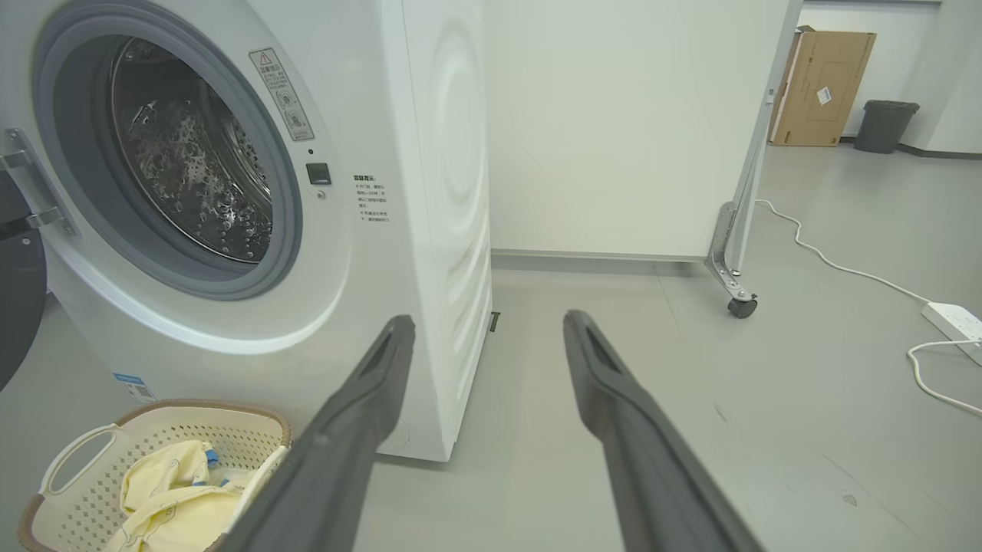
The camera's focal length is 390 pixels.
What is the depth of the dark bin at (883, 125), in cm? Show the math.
True size ≈ 25.5 cm
Endpoints: (863, 120), (903, 131)
Size in the image = √((903 − 863)² + (131 − 120)²) = 41 px
Distance from the camera = focal length × true size / size in the image = 390 × 25.5 / 41 = 242.6 cm
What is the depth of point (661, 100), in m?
0.86
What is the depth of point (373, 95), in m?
0.32
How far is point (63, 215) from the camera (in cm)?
46.1
